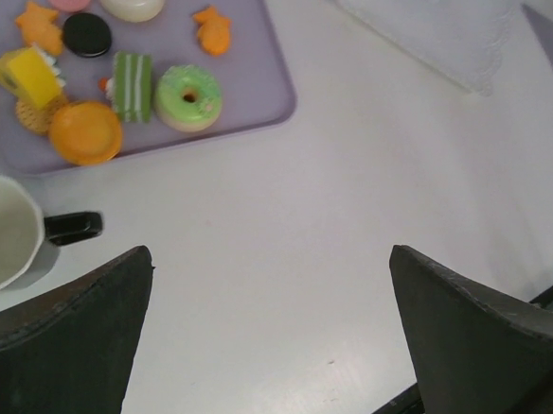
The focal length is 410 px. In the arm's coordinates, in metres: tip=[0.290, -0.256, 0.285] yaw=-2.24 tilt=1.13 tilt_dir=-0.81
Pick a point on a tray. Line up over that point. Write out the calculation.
Tray: at (249, 69)
Spot straight below the gripper: (195, 283)
Error right in the picture: about 0.050 m
Error up in the picture: about 0.240 m
Picture right, in the arm's axes = (cos(yaw), sin(yaw)) = (cos(-2.24), sin(-2.24)) = (-0.620, -0.784)
Picture up, in the arm's axes = (-sin(yaw), cos(yaw)) = (0.784, -0.620)
Move = error right * picture right + error up * picture up = 0.050 * (-0.620, -0.784) + 0.240 * (0.784, -0.620) = (0.157, -0.188) m
Goal = tip + move = (0.290, -0.256) + (0.157, -0.188) = (0.447, -0.444) m
Length of the move = sqrt(0.157^2 + (-0.188)^2) = 0.245 m
Lined up already (within 0.02 m)? 0.245 >= 0.02, so no
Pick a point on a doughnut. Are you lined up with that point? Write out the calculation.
Doughnut: at (188, 100)
Spot straight below the gripper: (195, 283)
Error right in the picture: about -0.017 m
Error up in the picture: about 0.183 m
Picture right, in the arm's axes = (cos(yaw), sin(yaw)) = (cos(-2.24), sin(-2.24)) = (-0.620, -0.784)
Picture up, in the arm's axes = (-sin(yaw), cos(yaw)) = (0.784, -0.620)
Move = error right * picture right + error up * picture up = -0.017 * (-0.620, -0.784) + 0.183 * (0.784, -0.620) = (0.154, -0.100) m
Goal = tip + move = (0.290, -0.256) + (0.154, -0.100) = (0.444, -0.356) m
Length of the move = sqrt(0.154^2 + (-0.100)^2) = 0.184 m
Lined up (within 0.02 m)? 0.184 >= 0.02, so no
